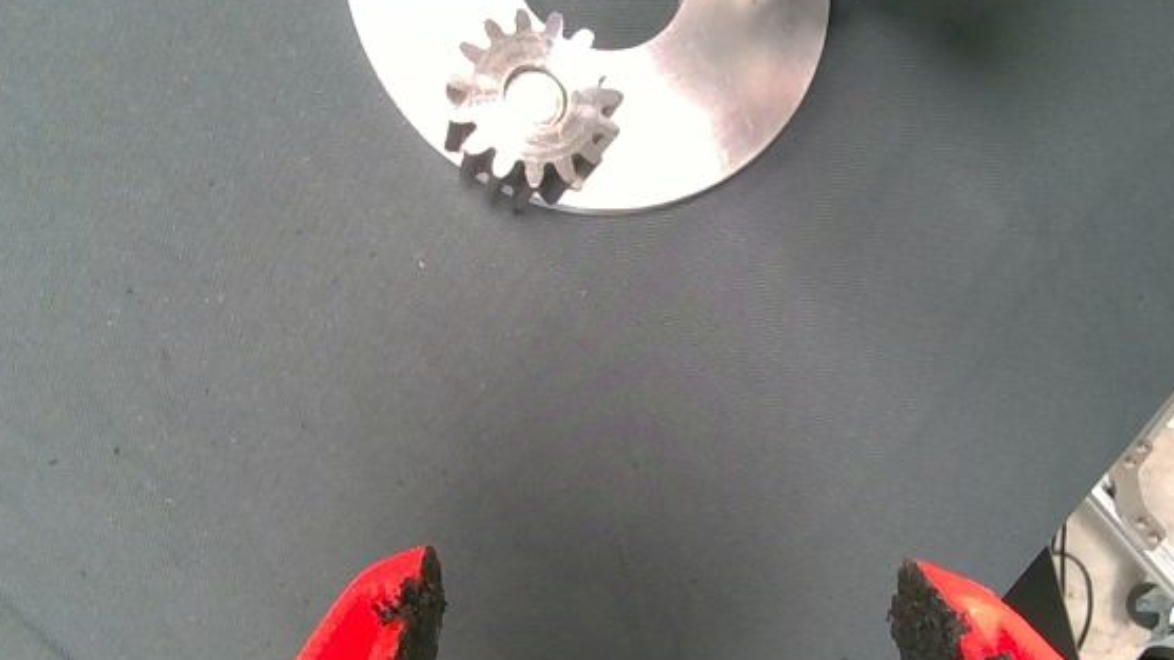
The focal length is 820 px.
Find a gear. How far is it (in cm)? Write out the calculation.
Position in the image: (530, 129)
Endpoints: (534, 24), (534, 195)
Span in the image = 195 − 24 = 171 px
Actual span ≈ 4.1 cm
Depth = focal length × actual span / span in the image = 820 × 4.1 / 171 = 19.7 cm
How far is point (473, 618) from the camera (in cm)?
21.9
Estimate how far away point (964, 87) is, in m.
0.254
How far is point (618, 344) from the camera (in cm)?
22.9
